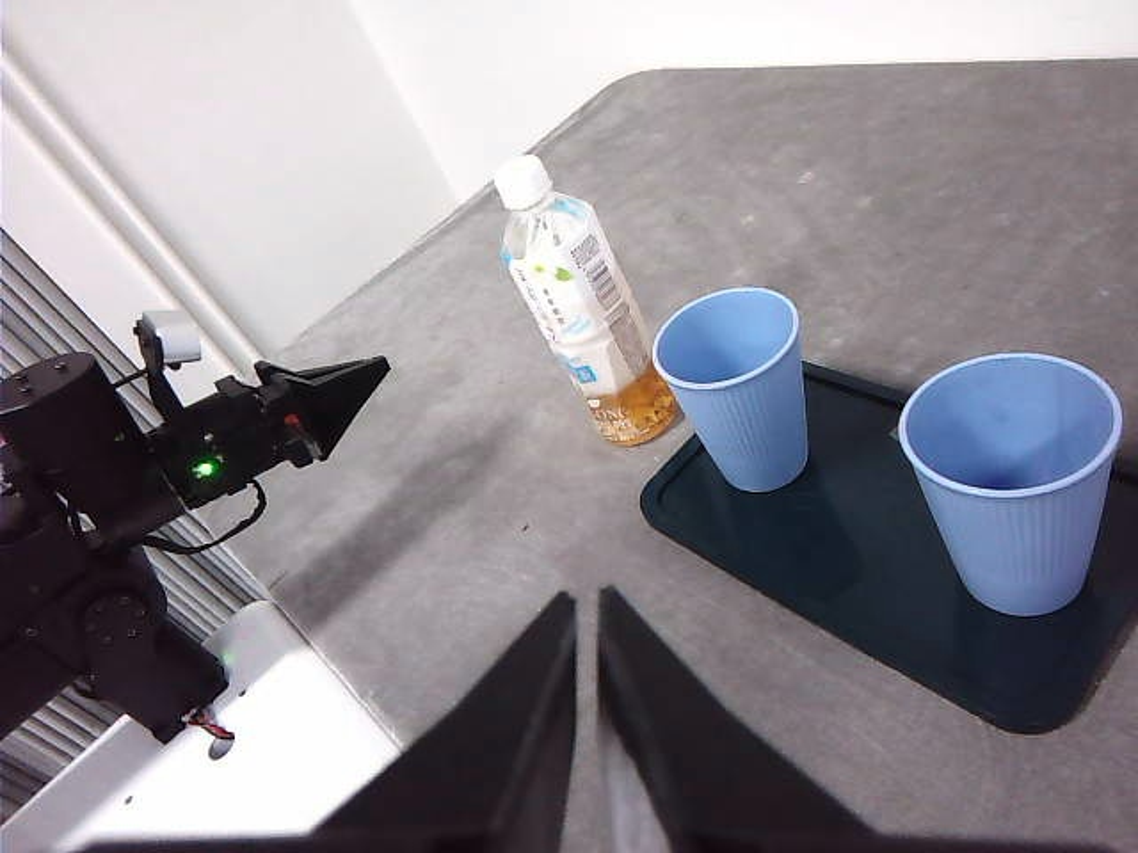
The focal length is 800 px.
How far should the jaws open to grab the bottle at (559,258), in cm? 6.2 cm
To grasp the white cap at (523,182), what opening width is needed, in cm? Around 2.9 cm across.
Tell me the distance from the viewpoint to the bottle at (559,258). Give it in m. 0.475 m from the camera.
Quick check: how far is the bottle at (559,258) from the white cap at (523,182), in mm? Approximately 48 mm.
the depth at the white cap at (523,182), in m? The white cap at (523,182) sits about 0.463 m away.
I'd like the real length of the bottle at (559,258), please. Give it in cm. It's 20.9 cm long.
